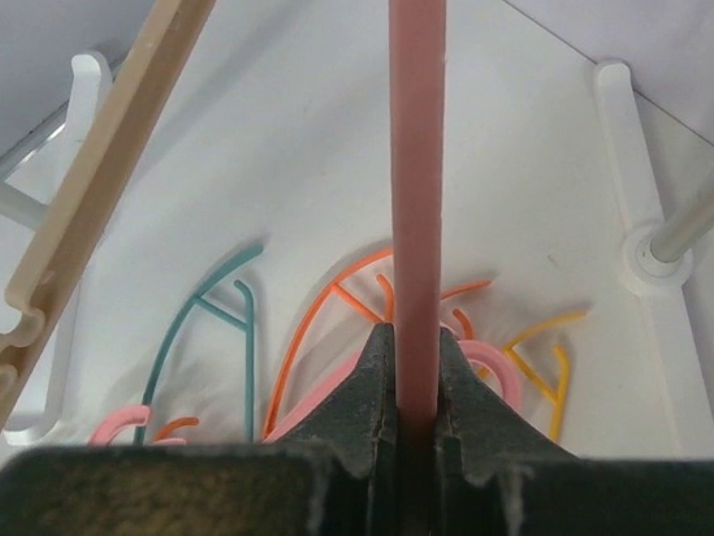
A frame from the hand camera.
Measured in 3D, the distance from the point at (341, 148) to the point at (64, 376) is 317 mm.
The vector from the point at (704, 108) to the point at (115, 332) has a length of 551 mm.
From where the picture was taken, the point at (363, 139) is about 534 mm away.
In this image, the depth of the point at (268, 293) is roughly 507 mm.
